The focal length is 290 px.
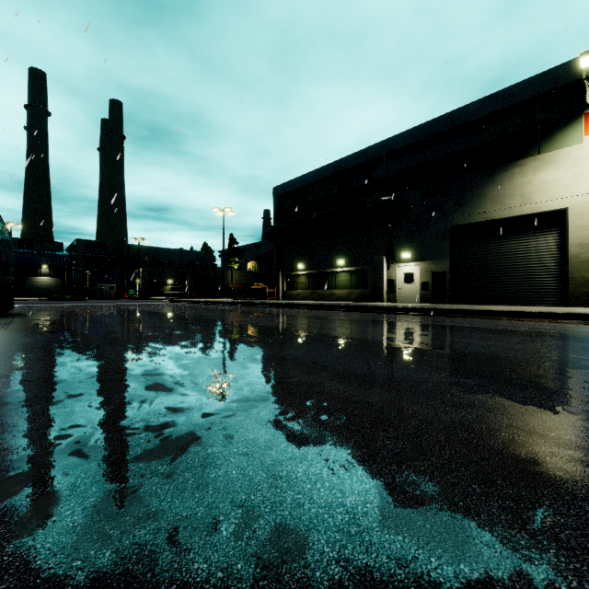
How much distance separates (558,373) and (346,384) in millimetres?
2291

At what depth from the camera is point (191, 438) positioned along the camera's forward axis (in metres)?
1.67

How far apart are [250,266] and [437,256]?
48.4 m

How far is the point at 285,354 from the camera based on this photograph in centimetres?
398

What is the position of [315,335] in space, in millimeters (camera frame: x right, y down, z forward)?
(412, 815, 5859)

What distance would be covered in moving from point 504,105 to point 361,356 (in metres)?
17.9

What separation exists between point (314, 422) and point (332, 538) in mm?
887

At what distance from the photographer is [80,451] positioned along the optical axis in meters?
1.53

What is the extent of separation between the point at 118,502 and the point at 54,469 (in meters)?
0.48

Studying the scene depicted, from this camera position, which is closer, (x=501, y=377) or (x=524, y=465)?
(x=524, y=465)

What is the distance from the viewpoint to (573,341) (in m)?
5.06

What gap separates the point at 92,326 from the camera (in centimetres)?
756

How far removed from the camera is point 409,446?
158cm

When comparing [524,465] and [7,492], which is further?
[524,465]

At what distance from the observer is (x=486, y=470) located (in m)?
1.36

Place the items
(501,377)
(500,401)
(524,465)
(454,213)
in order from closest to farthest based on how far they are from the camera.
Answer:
(524,465) → (500,401) → (501,377) → (454,213)

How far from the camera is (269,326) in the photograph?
7.56 meters

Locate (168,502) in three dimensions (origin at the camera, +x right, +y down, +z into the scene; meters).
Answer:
(-0.49, 0.81, 1.15)

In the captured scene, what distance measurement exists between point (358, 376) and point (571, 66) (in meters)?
18.8

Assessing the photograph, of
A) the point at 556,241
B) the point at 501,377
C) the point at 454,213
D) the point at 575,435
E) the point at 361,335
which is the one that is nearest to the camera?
the point at 575,435

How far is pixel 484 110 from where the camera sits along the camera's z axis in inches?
608

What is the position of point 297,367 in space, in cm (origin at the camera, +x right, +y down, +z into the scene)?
(4, 82, 328)

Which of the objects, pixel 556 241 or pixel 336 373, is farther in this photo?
pixel 556 241
